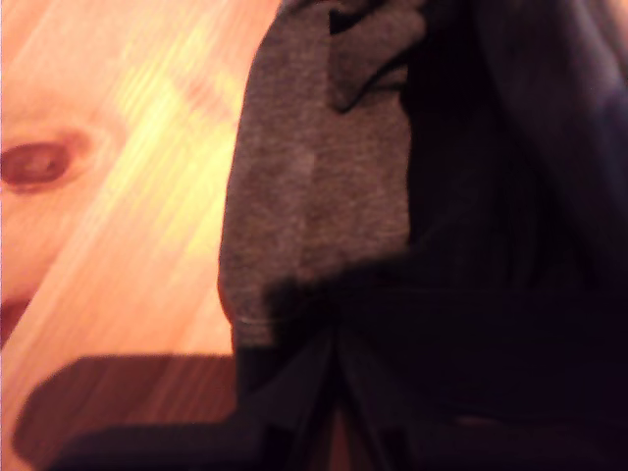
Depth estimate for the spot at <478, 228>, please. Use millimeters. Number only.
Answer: 148
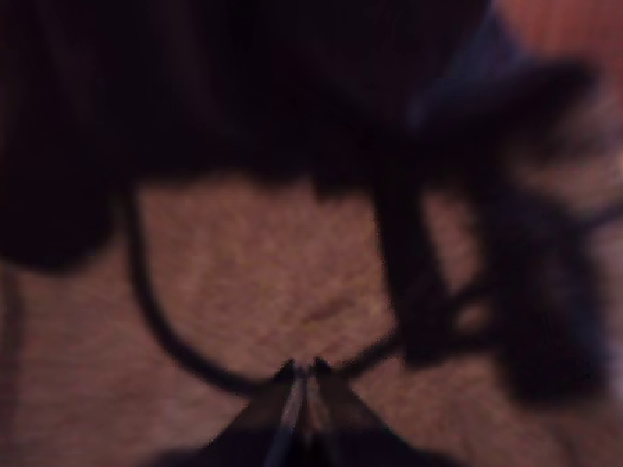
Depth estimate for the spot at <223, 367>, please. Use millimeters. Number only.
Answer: 146
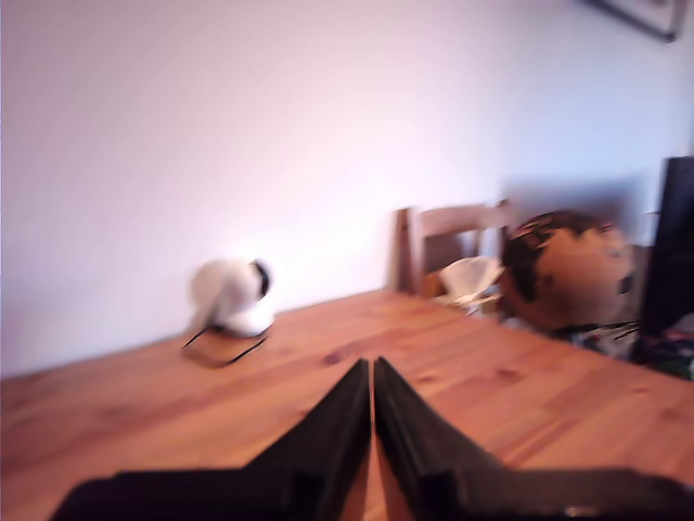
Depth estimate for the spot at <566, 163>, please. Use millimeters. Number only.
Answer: 1437
